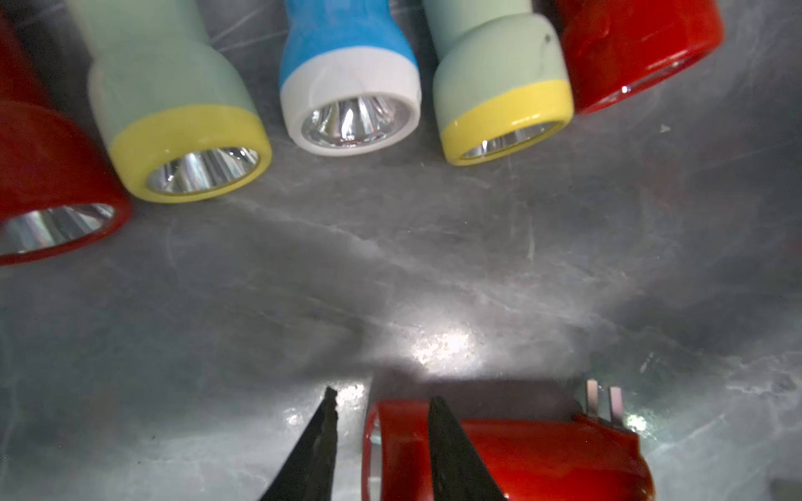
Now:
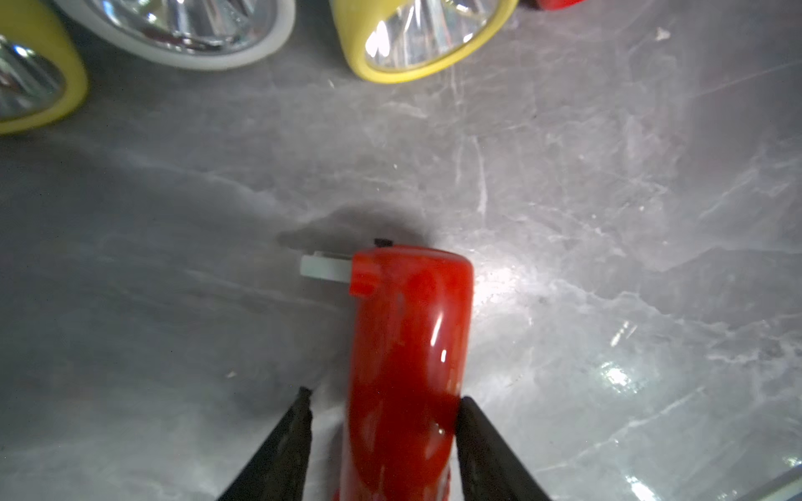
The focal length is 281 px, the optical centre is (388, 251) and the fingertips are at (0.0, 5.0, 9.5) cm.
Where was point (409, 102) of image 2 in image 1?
[476, 177]
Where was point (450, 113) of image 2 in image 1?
[507, 184]
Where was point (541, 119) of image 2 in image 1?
[575, 189]
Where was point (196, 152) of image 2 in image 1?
[323, 211]
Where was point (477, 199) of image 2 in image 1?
[526, 248]
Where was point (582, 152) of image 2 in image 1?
[608, 213]
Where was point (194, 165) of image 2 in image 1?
[322, 220]
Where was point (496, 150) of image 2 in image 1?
[541, 211]
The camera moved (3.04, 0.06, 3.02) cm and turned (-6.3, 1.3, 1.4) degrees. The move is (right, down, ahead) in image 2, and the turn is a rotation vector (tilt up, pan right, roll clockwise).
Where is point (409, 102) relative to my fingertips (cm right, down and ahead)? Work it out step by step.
In image 1: (476, 177)
Lens distortion: small
With the camera's turn undone = (476, 177) rotated by (6.3, -1.3, -1.4) degrees = (470, 141)
Parallax in x = 470 − 409 = 61 px
Pixels from centre = 470 − 388 = 82 px
Depth = (focal length × move right − pixels from centre × move ahead) ÷ parallax = (281 × 3.04 − 82 × 3.02) ÷ 61 = (854.24 − 247.64) ÷ 61 = 606.6 ÷ 61 = 9.9 cm
Right of the camera ≈ 0.7 cm
Down from the camera ≈ -5.0 cm
From the fingertips = (right, down, depth) − fingertips = (0.7, -5.0, 9.9) − (0.0, 5.0, 9.5) = (0.7, -10.0, 0.4) cm
Between the fingers? no
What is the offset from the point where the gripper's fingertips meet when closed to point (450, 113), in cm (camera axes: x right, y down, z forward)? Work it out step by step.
In image 1: (507, 184)
Lens distortion: small
With the camera's turn undone = (507, 184) rotated by (6.3, -1.3, -1.4) degrees = (501, 148)
Parallax in x = 501 − 450 = 51 px
Pixels from centre = 501 − 388 = 113 px
Depth = (focal length × move right − pixels from centre × move ahead) ÷ parallax = (281 × 3.04 − 113 × 3.02) ÷ 51 = (854.24 − 341.26) ÷ 51 = 512.98 ÷ 51 = 10.1 cm
Right of the camera ≈ 2.2 cm
Down from the camera ≈ -4.7 cm
From the fingertips = (right, down, depth) − fingertips = (2.2, -4.7, 10.1) − (0.0, 5.0, 9.5) = (2.2, -9.7, 0.6) cm
Between the fingers? no
